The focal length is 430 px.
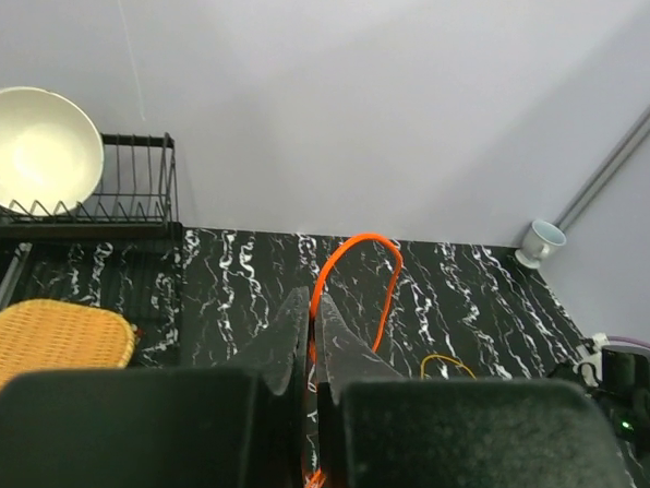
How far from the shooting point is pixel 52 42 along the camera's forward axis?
0.579 meters

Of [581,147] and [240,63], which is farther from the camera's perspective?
[581,147]

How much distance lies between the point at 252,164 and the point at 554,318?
0.735m

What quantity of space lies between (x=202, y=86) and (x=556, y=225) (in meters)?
0.893

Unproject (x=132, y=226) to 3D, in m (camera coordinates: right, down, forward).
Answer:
(-0.235, -0.021, 0.514)

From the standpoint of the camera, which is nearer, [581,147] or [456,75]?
[456,75]

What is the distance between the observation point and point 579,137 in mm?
879

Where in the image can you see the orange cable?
[358, 239]

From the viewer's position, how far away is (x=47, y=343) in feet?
1.895

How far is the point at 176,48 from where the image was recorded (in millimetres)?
613

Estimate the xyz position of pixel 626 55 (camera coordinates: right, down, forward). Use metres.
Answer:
(0.543, -0.340, 0.764)

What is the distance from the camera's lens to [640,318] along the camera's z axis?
0.868 metres

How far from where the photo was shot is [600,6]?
69.0cm

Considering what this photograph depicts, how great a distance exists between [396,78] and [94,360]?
0.631 metres

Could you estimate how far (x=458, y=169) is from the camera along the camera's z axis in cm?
88.3

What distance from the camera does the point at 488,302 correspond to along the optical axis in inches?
36.44

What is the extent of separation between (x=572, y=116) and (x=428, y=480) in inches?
38.57

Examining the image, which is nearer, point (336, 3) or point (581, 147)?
point (336, 3)
